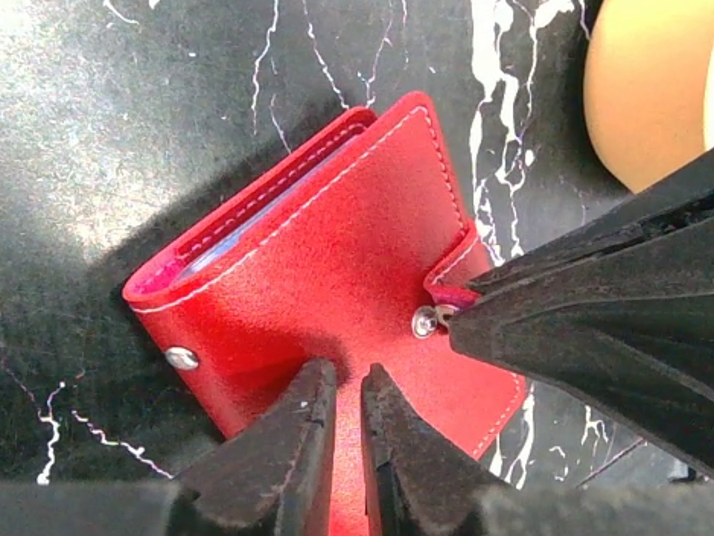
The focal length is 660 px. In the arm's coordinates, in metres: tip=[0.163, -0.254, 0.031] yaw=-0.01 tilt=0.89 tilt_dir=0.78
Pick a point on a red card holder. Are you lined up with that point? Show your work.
Red card holder: at (293, 282)
Spot straight below the gripper: (336, 371)
Error right in the image: about -0.012 m
Error up in the image: about 0.024 m
Image right, in the arm's axes = (cos(yaw), sin(yaw)) = (cos(-0.01), sin(-0.01)) = (1.000, -0.010)
Image up, in the arm's axes = (-sin(yaw), cos(yaw)) = (0.010, 1.000)
Move = error right * image right + error up * image up = -0.012 * (1.000, -0.010) + 0.024 * (0.010, 1.000) = (-0.012, 0.024) m
Target = tip + move = (0.163, -0.254) + (-0.012, 0.024) = (0.151, -0.230) m
Distance to move = sqrt((-0.012)^2 + 0.024^2) = 0.027 m
Lined up (within 0.02 m)? 0.027 >= 0.02, so no
